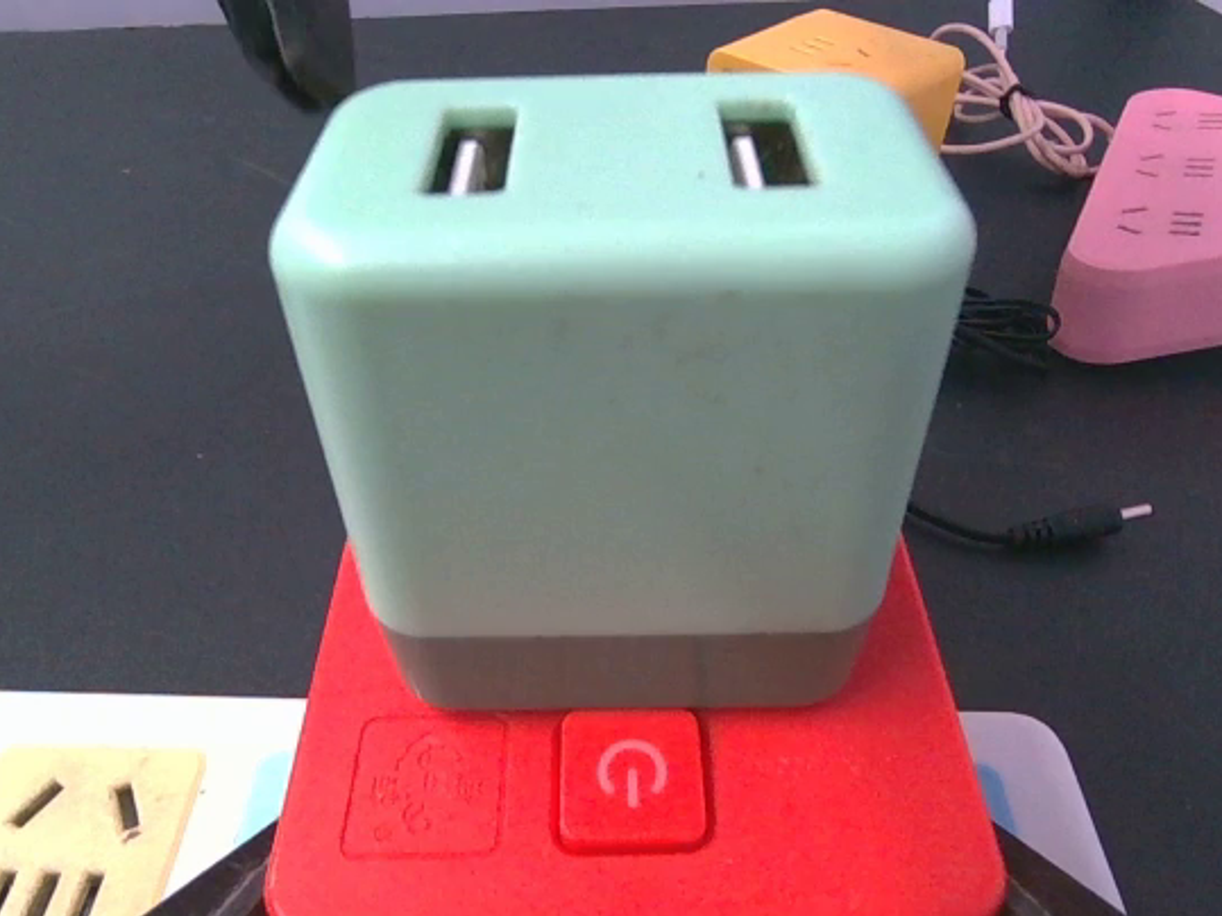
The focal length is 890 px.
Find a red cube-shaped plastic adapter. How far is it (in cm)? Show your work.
Pixel: (586, 896)
Endpoints: (281, 824), (986, 818)
Apparent span = √((986 - 281)² + (824 - 818)²) = 705 px
True span ≈ 5.8 cm
Depth = focal length × true span / apparent span = 890 × 5.8 / 705 = 7.3 cm
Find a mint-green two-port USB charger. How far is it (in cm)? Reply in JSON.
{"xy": [622, 323], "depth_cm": 5.0}
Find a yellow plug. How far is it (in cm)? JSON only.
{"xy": [824, 39], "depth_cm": 27.7}
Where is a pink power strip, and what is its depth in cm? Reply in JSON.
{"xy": [1207, 236], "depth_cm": 24.8}
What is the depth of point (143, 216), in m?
0.314
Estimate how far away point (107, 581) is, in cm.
20.2
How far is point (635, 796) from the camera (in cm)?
7.3
